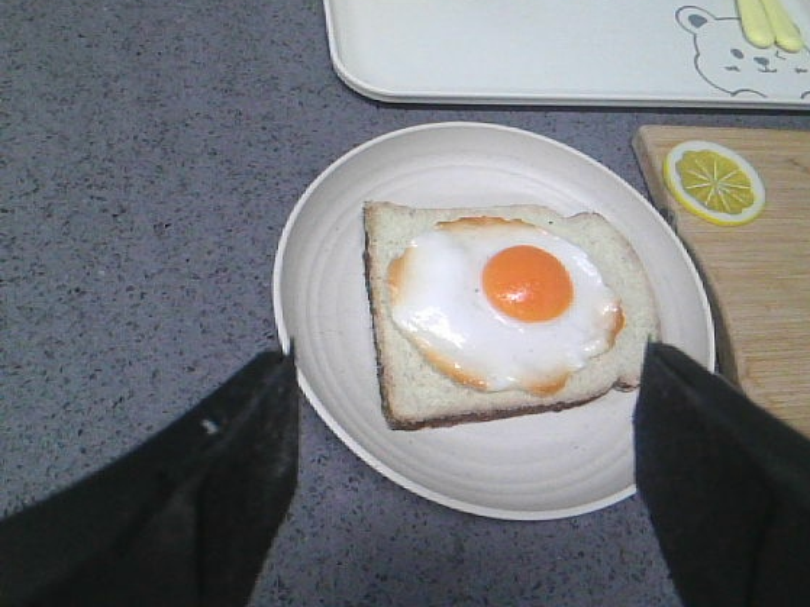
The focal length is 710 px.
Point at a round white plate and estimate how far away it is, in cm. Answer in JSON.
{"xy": [542, 465], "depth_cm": 29.6}
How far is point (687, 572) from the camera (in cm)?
9.3
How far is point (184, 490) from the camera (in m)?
0.074
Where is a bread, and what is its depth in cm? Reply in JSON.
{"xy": [420, 397], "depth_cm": 28.7}
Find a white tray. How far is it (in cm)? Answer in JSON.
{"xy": [590, 6], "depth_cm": 50.6}
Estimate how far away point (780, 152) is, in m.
0.434
